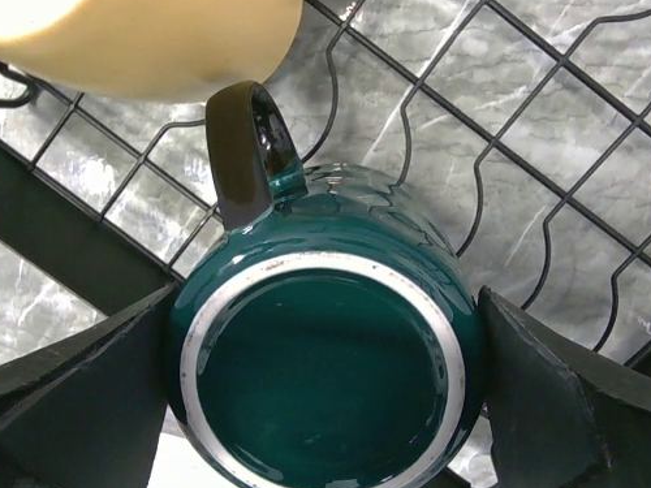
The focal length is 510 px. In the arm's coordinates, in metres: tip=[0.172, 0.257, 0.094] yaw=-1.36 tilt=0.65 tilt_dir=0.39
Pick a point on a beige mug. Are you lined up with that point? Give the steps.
Beige mug: pixel (167, 16)
Spot straight below the gripper: (328, 304)
Gap right in the image ≈ -0.031 m
Gap up in the image ≈ 0.075 m
Image right, in the arm's axes = (cos(yaw), sin(yaw)) = (cos(-1.36), sin(-1.36)) = (0.209, -0.978)
Image up, in the arm's axes = (-sin(yaw), cos(yaw)) = (0.978, 0.209)
Move = gap right · image right + gap up · image up = -0.031 · (0.209, -0.978) + 0.075 · (0.978, 0.209) = (0.067, 0.046) m
Target = tip + move = (0.172, 0.257) + (0.067, 0.046) = (0.239, 0.303) m
Distance to move = √(0.067² + 0.046²) = 0.081 m
Lined up (within 0.02 m)? 0.081 ≥ 0.02, so no
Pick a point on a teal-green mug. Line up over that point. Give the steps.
Teal-green mug: pixel (326, 354)
Spot straight below the gripper: (328, 304)
Gap right in the image ≈ 0.007 m
Gap up in the image ≈ 0.003 m
Image right, in the arm's axes = (cos(yaw), sin(yaw)) = (cos(-1.36), sin(-1.36)) = (0.209, -0.978)
Image up, in the arm's axes = (-sin(yaw), cos(yaw)) = (0.978, 0.209)
Move = gap right · image right + gap up · image up = 0.007 · (0.209, -0.978) + 0.003 · (0.978, 0.209) = (0.004, -0.006) m
Target = tip + move = (0.172, 0.257) + (0.004, -0.006) = (0.176, 0.251) m
Distance to move = √(0.004² + (-0.006)²) = 0.007 m
Lined up before the move (within 0.02 m)? 0.007 < 0.02, so yes
